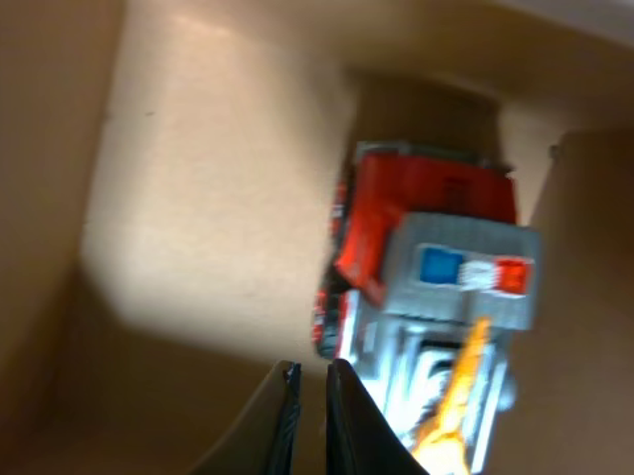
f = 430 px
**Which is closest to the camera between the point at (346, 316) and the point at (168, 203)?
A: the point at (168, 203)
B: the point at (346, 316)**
B

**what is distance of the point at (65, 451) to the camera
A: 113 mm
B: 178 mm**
B

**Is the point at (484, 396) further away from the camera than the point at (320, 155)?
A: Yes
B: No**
B

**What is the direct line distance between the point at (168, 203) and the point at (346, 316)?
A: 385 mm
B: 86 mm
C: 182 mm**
B

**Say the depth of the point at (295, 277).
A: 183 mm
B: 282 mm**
A

